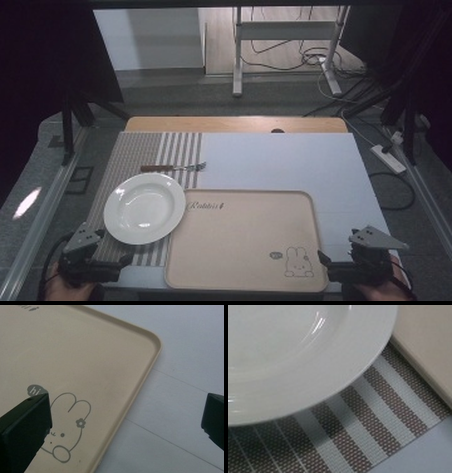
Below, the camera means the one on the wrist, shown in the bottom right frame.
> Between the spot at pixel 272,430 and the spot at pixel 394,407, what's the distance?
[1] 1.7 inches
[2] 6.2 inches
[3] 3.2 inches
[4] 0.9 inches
[3] 3.2 inches
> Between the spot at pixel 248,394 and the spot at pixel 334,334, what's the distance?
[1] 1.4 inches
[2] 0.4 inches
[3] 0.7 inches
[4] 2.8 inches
[4] 2.8 inches
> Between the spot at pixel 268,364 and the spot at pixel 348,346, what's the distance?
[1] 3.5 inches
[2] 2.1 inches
[2] 2.1 inches
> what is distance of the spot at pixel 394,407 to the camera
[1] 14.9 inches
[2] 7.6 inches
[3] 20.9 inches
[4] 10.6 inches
[2] 7.6 inches
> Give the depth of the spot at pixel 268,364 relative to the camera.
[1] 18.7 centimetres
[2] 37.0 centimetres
[1] 18.7 centimetres
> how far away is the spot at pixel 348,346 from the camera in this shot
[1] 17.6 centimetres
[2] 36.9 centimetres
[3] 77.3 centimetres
[1] 17.6 centimetres
